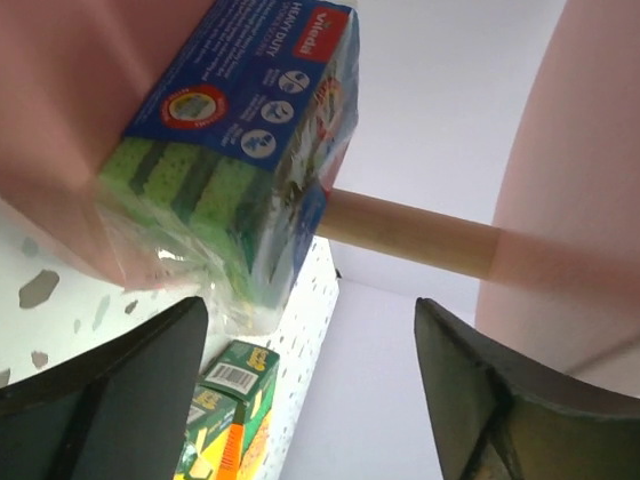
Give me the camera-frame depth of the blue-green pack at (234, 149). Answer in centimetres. 15.0 centimeters
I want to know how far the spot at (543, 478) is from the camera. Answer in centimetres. 6.0 centimeters
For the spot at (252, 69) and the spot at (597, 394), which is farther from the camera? The spot at (252, 69)
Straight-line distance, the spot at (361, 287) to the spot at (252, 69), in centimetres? 84.2 centimeters
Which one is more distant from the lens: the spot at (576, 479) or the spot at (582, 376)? The spot at (582, 376)
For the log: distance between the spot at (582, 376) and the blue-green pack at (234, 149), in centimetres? 11.8 centimeters
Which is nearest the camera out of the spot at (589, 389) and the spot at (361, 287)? The spot at (589, 389)
